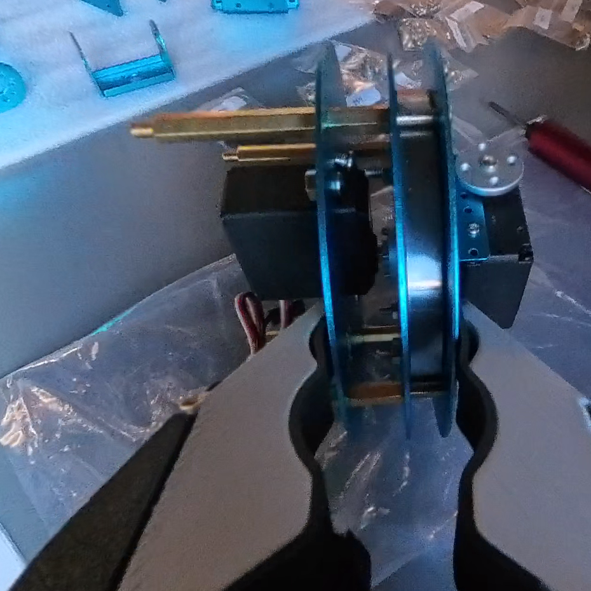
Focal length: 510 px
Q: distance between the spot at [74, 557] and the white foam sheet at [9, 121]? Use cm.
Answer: 30.6 cm
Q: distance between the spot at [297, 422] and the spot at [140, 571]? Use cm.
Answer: 3.4 cm
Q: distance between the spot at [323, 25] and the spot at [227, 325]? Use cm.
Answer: 24.3 cm
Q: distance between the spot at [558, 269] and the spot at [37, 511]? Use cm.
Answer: 23.5 cm
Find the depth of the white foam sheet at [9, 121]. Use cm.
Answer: 32.6 cm
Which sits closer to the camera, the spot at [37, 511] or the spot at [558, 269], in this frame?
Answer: the spot at [37, 511]
